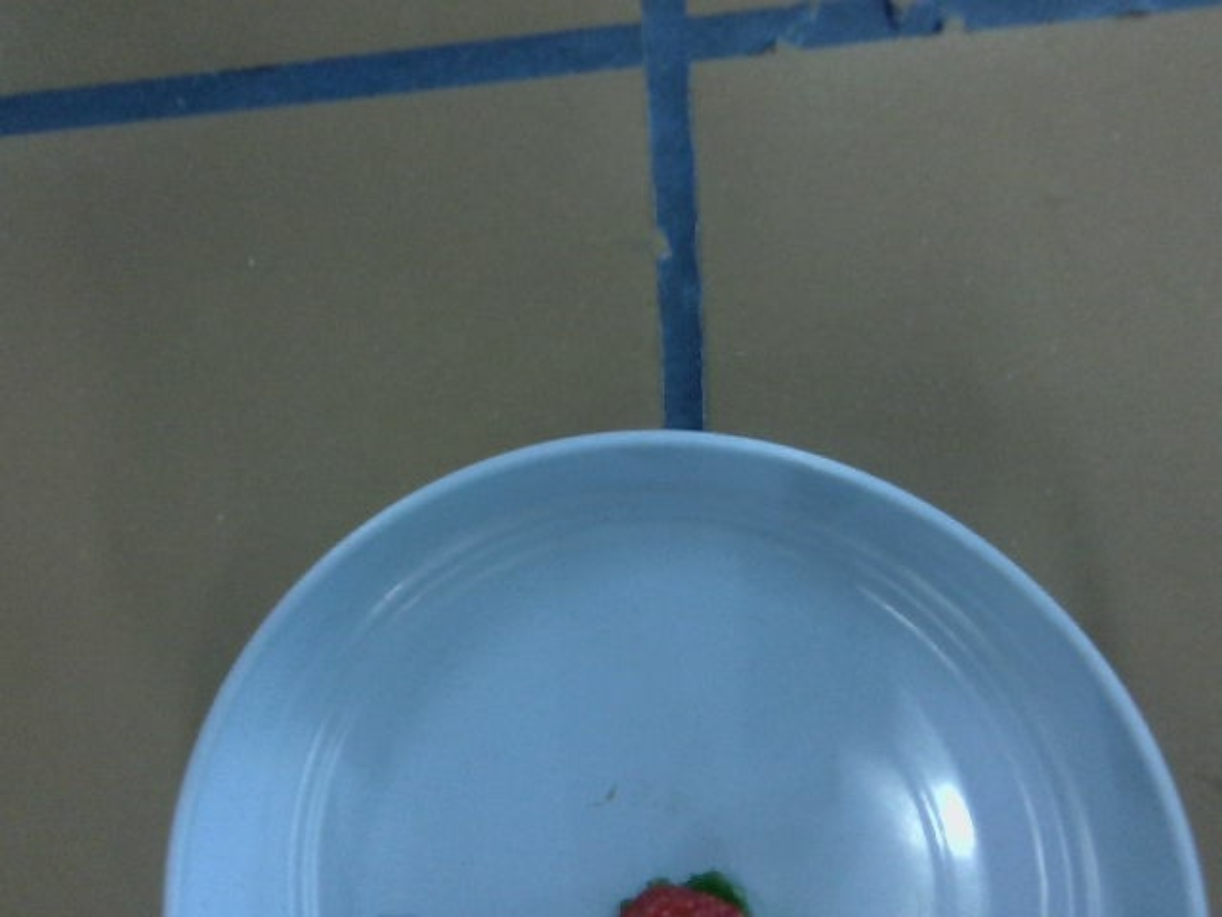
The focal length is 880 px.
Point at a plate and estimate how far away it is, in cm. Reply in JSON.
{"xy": [617, 660], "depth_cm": 18.9}
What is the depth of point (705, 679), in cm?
18.8
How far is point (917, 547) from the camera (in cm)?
17.0
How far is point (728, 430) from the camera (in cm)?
19.0
